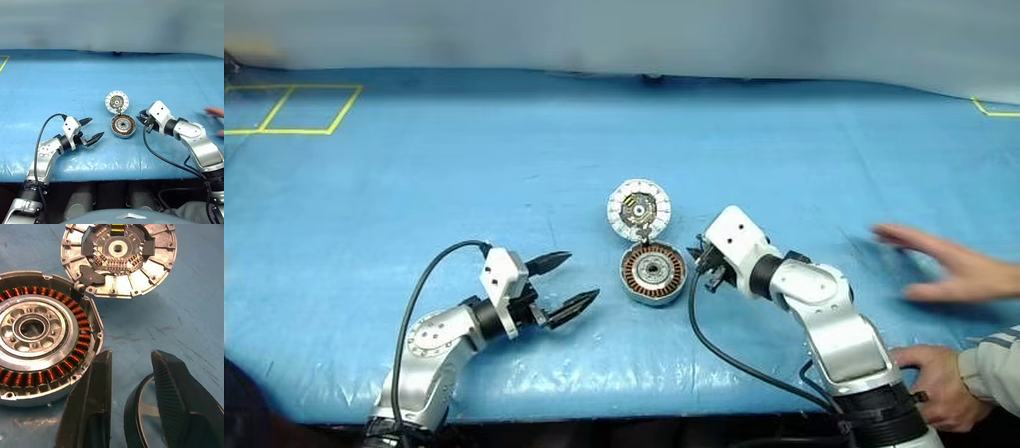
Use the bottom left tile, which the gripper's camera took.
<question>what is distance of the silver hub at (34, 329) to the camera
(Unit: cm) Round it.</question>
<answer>around 13 centimeters</answer>
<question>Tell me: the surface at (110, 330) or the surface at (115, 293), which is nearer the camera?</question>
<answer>the surface at (115, 293)</answer>
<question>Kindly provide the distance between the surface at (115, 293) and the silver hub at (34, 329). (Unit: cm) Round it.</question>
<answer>around 7 centimeters</answer>
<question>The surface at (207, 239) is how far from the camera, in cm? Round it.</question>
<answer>around 32 centimeters</answer>
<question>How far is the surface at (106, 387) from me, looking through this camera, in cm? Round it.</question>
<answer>around 7 centimeters</answer>
